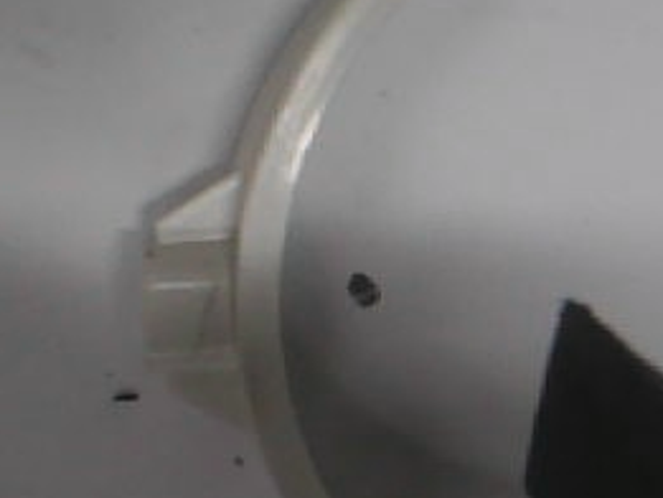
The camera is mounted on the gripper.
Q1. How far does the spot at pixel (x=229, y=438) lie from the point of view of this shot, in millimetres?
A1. Approximately 180 mm

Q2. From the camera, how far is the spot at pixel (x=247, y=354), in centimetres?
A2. Approximately 16.7 cm

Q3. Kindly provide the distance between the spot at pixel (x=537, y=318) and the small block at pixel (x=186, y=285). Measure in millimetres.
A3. Approximately 53 mm

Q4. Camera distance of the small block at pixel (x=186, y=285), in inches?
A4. Approximately 6.6 in

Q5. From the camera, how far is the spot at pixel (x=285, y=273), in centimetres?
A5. Approximately 17.8 cm

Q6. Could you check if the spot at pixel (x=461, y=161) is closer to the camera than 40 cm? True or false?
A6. True

